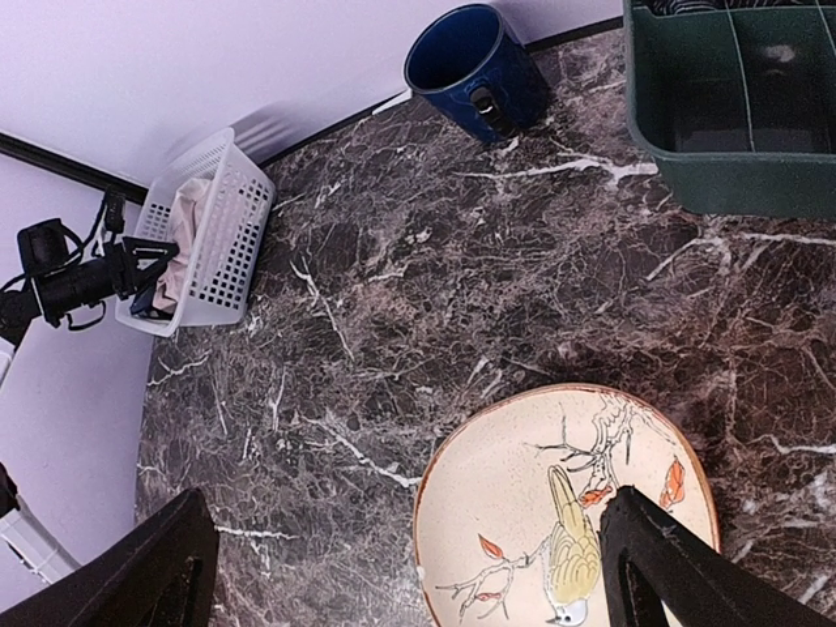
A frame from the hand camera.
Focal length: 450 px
lateral gap to the plate at (517, 486) ... 7.0 cm to the right.
the plate at (517, 486) distance along gripper axis ... 12.9 cm.
